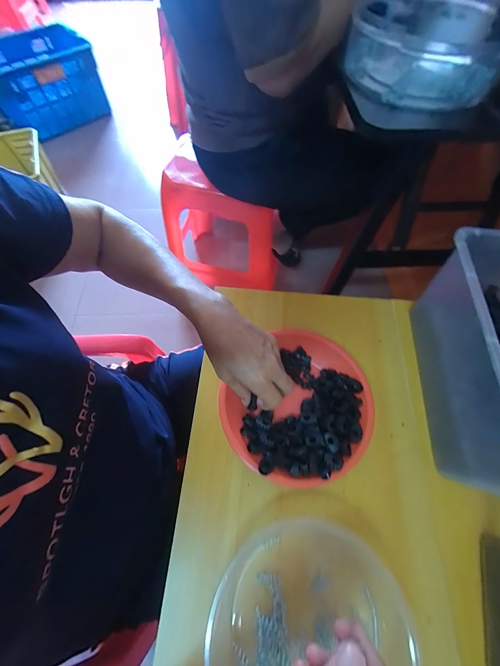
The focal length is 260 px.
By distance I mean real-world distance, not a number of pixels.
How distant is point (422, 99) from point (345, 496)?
1.653 feet

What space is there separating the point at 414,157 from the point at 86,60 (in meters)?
1.83

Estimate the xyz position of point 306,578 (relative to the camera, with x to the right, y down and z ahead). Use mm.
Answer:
(62, 271, 284)

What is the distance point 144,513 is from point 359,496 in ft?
0.92

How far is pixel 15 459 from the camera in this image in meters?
0.17

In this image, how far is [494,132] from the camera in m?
0.30

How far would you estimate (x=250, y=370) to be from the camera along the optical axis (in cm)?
28.1

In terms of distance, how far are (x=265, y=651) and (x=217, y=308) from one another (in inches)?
13.53

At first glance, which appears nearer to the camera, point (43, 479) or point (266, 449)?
point (43, 479)

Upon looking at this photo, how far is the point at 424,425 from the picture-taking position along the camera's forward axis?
0.34 metres

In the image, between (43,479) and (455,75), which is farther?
(455,75)

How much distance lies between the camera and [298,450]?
308mm

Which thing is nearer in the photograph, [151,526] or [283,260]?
[151,526]

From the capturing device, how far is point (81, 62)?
4.432 feet

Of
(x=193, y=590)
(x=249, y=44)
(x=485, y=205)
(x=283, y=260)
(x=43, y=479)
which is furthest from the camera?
(x=283, y=260)

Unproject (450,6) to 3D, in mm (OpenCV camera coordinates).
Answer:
(329, -535, 422)

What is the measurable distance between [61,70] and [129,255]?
6.055 ft

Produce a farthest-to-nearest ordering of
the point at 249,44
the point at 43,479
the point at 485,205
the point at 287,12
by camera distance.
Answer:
1. the point at 485,205
2. the point at 249,44
3. the point at 287,12
4. the point at 43,479

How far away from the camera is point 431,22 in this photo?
0.46 m

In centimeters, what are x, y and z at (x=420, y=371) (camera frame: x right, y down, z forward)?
(24.5, 5.6, 37.0)

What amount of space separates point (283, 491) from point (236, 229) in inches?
41.84

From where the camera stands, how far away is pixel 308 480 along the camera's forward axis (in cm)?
29.5

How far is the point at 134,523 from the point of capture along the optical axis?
0.34m
